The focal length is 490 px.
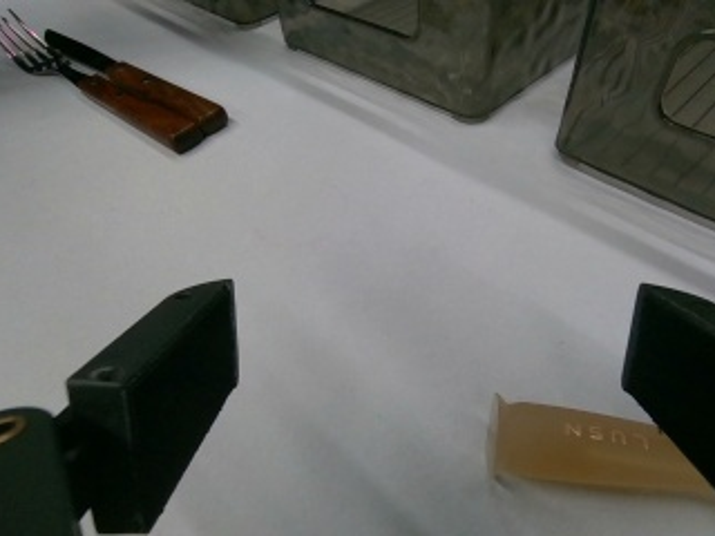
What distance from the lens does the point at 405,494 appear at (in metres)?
0.12

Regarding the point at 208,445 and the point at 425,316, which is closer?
the point at 208,445

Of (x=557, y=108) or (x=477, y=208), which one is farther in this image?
(x=557, y=108)

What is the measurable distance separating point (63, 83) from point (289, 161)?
173 mm

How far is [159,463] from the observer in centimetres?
6.7

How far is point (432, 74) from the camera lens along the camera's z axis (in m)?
0.23

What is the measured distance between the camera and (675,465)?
11.1cm

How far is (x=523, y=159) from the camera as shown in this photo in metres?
0.21

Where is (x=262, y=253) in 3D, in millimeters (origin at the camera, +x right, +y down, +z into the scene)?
(-36, -6, 186)

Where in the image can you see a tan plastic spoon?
(579, 445)

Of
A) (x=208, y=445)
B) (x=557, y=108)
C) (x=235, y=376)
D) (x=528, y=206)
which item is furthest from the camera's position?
(x=557, y=108)

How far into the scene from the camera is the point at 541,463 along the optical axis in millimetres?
115

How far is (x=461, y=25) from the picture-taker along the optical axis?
201mm

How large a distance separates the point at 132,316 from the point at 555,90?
8.56 inches

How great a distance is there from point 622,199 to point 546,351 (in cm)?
8.0

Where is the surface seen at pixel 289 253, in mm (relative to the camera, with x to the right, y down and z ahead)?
(-25, -5, 185)

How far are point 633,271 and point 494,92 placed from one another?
10.8cm

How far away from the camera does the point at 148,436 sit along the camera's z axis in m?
0.06
